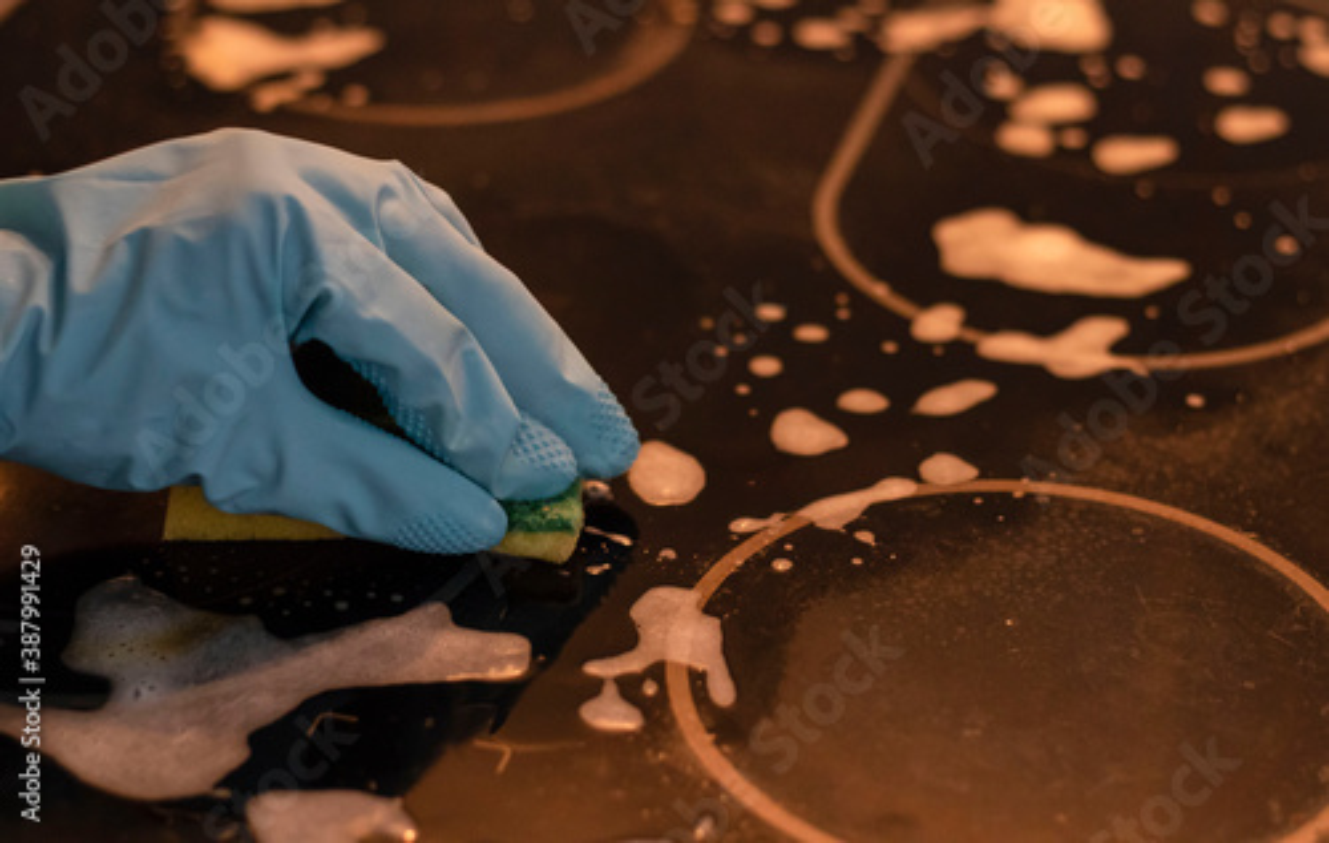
From where the picture was taken, the cleaning sponge is about 53.2 cm away.
